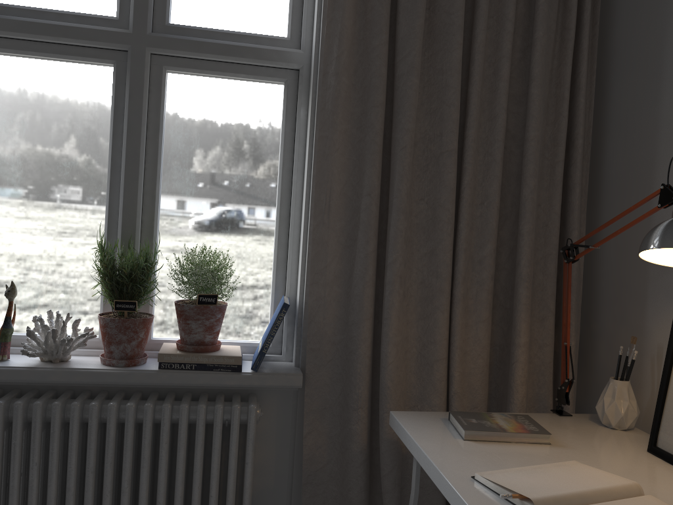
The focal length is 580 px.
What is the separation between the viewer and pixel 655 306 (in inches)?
60.9

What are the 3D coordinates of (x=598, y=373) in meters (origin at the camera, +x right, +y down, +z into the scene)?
(0.80, 0.37, 1.77)

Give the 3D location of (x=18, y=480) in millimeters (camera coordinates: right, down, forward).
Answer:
(-845, 611, 1551)

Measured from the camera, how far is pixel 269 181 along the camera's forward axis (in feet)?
6.16

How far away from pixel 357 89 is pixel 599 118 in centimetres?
78

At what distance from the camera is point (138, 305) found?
1.70 m

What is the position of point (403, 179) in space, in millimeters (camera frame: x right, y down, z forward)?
(191, -202, 1654)

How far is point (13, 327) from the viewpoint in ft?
5.42

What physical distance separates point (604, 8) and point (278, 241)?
1.27 meters

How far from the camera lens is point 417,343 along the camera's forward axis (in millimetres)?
1726

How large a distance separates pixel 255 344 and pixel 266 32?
1.00 meters

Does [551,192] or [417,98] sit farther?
[551,192]

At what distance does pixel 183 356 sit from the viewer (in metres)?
1.65

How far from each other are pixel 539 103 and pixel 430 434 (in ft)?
3.30

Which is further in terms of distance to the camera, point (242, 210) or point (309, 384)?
point (242, 210)

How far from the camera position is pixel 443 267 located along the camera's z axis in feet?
5.59

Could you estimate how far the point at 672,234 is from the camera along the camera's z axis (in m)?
1.13

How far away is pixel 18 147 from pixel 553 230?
1.63 meters

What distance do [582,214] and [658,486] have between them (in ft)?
2.82

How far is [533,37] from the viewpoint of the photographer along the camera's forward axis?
1734mm
